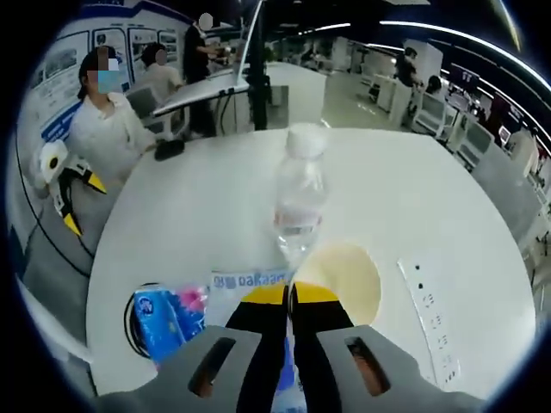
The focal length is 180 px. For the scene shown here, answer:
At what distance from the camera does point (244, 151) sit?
0.44m

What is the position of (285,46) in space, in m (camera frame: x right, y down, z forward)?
(-0.009, -3.961, 3.384)

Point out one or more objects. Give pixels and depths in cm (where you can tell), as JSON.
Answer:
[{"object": "paper cup", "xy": [345, 280], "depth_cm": 11.1}, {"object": "water bottle", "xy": [299, 203]}]

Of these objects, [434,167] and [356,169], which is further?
[434,167]

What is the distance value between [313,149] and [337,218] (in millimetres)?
188

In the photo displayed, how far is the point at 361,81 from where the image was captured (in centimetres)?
382.9

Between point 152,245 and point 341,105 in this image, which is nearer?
point 152,245

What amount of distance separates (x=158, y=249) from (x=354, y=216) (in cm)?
34.4

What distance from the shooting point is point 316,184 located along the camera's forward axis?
0.529ft

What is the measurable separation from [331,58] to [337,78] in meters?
0.63

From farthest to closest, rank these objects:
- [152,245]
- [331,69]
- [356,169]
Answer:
[331,69] → [356,169] → [152,245]

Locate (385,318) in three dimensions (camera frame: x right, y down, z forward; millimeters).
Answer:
(136, 161, 182)

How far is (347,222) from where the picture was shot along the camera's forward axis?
29.6cm

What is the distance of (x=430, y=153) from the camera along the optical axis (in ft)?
1.67

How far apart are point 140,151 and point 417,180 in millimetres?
1094

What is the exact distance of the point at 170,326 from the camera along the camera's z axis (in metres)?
0.14

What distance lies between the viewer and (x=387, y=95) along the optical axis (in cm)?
291.2

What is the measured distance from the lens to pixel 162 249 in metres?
0.24
